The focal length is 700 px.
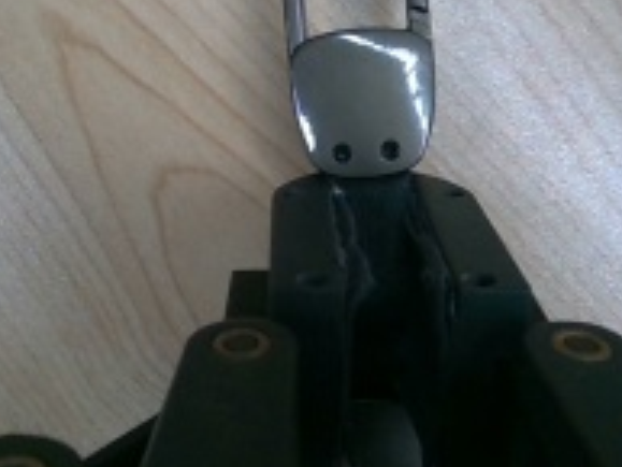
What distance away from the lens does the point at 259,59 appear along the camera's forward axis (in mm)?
115

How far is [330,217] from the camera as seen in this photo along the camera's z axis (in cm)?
8.3

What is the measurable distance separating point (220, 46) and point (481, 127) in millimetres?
46

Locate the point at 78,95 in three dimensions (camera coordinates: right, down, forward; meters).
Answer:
(-0.039, -0.023, 0.116)

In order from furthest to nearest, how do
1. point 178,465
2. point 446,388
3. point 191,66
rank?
point 191,66
point 446,388
point 178,465

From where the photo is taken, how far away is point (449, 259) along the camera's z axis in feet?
0.254

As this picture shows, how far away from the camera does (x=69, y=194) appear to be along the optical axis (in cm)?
11.7

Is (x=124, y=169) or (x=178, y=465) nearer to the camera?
(x=178, y=465)

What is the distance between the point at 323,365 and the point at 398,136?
0.091 ft

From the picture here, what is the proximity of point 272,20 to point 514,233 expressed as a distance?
54 mm

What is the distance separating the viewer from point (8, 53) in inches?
4.52

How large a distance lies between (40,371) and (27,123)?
0.138 ft

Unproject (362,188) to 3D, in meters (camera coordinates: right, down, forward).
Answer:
(0.006, -0.006, 0.086)

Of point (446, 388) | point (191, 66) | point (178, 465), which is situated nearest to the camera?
point (178, 465)

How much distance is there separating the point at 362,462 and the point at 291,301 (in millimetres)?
22

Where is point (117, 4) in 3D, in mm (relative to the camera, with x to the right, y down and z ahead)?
(-32, -38, 114)

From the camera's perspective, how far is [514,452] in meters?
0.075

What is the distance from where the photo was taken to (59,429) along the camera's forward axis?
0.121 m

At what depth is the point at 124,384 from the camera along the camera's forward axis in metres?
0.120

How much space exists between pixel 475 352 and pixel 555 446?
0.014m

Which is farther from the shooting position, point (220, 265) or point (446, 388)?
point (220, 265)

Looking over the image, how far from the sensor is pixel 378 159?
0.275ft

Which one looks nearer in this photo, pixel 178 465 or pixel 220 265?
pixel 178 465
